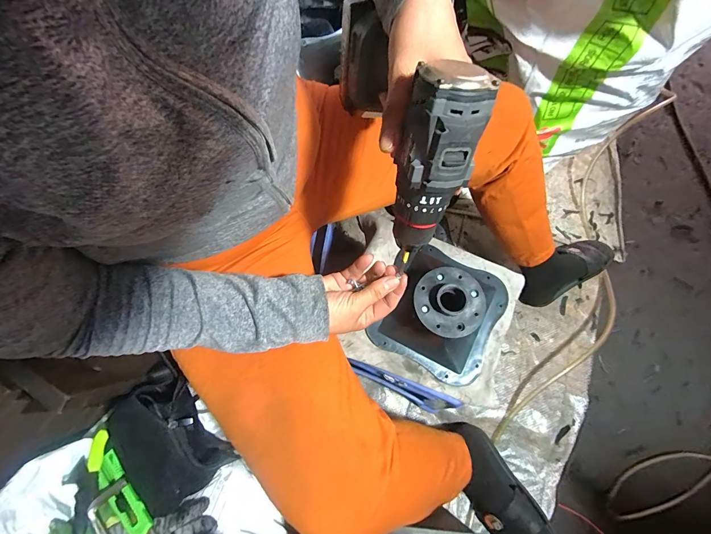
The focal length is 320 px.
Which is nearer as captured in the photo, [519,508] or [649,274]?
[519,508]

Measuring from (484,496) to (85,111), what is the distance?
807 millimetres

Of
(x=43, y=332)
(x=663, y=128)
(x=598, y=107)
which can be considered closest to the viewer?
(x=43, y=332)

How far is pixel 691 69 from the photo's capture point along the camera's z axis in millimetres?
1034

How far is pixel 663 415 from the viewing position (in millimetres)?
770

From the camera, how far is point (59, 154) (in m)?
0.14

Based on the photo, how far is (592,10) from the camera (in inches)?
17.33

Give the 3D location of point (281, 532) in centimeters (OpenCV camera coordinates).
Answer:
(-11.1, 39.7, 48.6)

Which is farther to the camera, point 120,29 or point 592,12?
point 592,12

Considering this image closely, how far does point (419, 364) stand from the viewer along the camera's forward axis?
0.48 meters

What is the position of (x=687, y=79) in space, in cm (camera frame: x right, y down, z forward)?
(104.2, -58.7, 101.8)

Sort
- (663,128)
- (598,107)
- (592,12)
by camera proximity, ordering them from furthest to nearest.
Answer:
(663,128) > (598,107) > (592,12)

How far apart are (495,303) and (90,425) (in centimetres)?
67.4

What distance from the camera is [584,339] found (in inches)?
29.85

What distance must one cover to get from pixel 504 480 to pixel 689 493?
45.9 cm

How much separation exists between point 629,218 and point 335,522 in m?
1.03

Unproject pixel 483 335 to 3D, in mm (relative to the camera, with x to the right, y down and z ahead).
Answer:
(195, 104, 492)

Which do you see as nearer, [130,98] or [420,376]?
[130,98]

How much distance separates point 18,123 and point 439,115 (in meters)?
0.21

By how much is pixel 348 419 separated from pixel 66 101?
13.27 inches

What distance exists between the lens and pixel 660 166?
91.6cm

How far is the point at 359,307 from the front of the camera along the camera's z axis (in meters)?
0.36

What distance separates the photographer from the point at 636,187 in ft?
2.94
